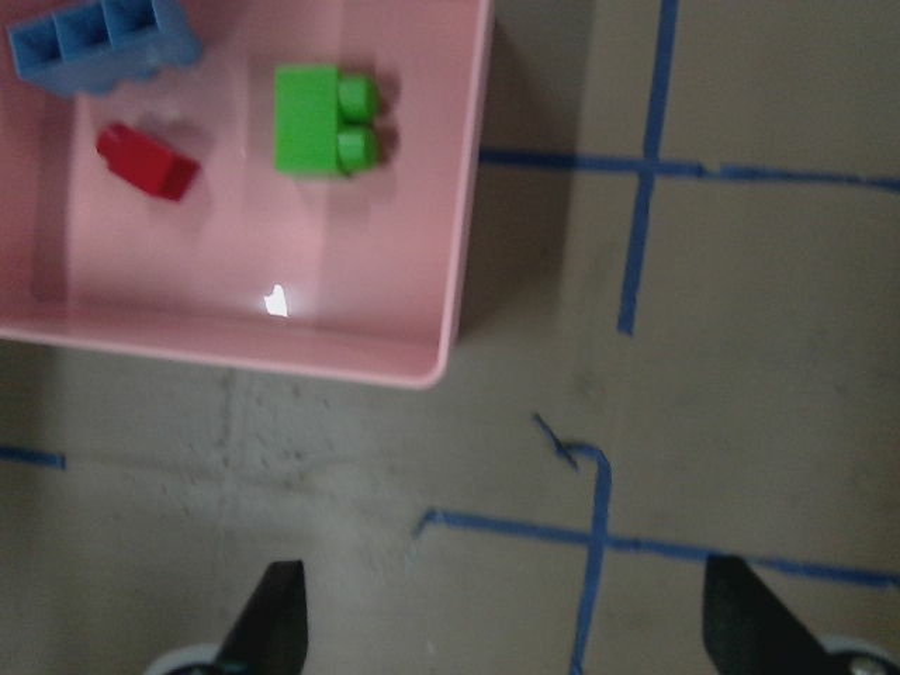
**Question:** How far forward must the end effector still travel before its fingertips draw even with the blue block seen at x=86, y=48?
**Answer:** Roughly 25.3 centimeters.

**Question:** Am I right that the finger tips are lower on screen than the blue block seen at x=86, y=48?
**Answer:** Yes.

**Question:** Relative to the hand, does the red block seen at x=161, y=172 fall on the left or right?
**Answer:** Left.

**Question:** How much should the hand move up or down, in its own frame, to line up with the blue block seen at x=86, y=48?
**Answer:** 20.4 centimeters up.

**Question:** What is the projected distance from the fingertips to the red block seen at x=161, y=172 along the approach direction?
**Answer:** Roughly 25.9 centimeters.

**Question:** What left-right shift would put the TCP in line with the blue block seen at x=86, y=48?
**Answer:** 23.3 centimeters left.

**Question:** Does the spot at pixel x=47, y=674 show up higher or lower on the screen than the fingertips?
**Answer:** Lower.

